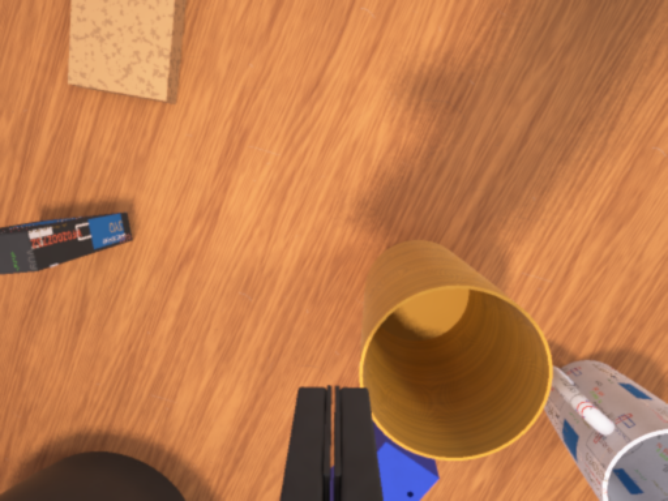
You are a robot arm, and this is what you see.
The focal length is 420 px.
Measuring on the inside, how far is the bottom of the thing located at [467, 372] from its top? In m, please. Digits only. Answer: 0.129
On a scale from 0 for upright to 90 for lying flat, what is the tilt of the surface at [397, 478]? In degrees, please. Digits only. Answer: 90
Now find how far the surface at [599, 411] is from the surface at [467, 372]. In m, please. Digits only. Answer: 0.078
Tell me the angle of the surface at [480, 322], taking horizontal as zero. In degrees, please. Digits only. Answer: 88
